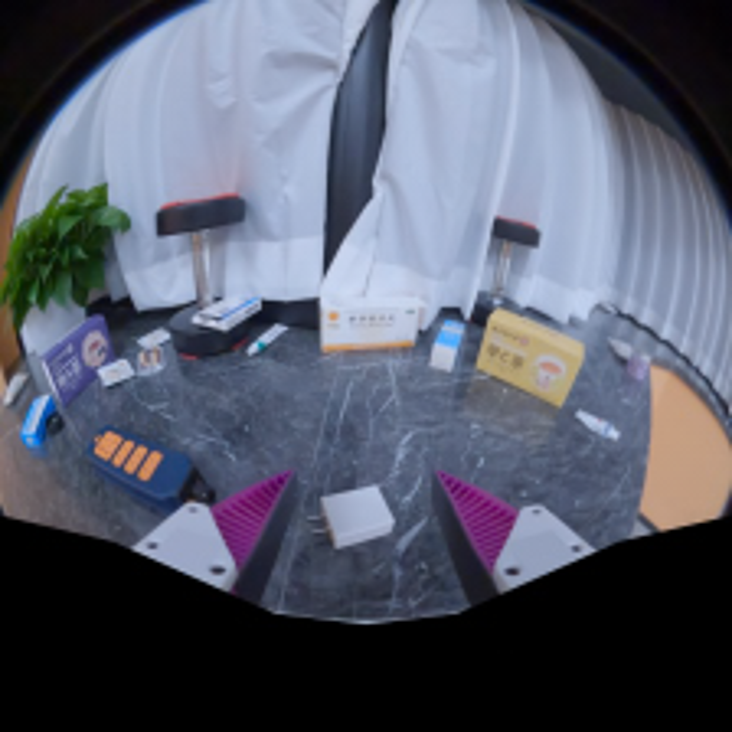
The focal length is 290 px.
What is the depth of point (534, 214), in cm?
56.6
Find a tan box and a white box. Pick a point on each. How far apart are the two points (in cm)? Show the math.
Tan box: at (537, 361), depth ≈ 39.7 cm
White box: at (361, 325), depth ≈ 47.9 cm
Offset in the image plane ≈ 28.8 cm
Depth offset = 47.9 − 39.7 = 8.2 cm
Total distance = √(offset in the image plane² + depth offset²) = √(28.8² + 8.2²) = 29.9 cm
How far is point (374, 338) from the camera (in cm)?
49.8
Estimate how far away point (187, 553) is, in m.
0.06
